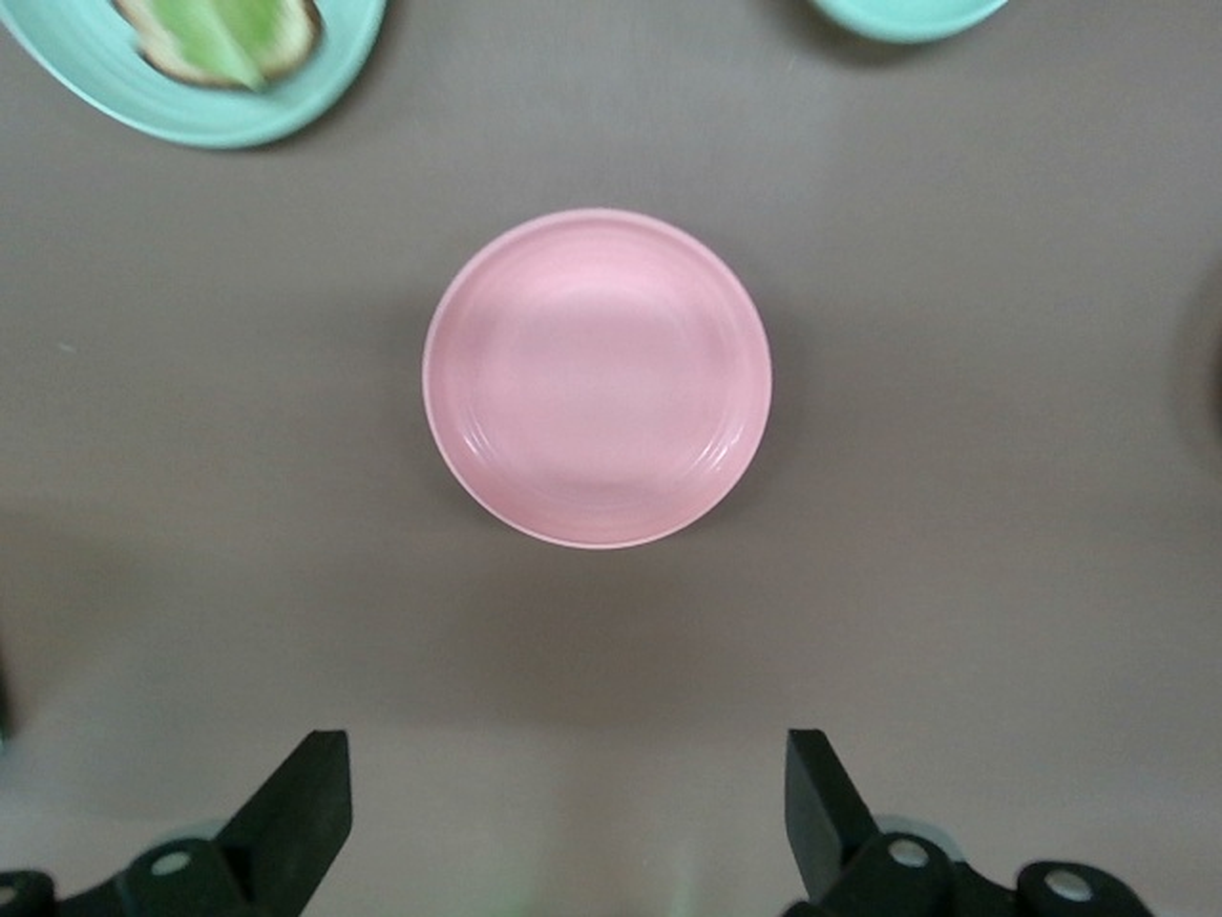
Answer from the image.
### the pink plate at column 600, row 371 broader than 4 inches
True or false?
true

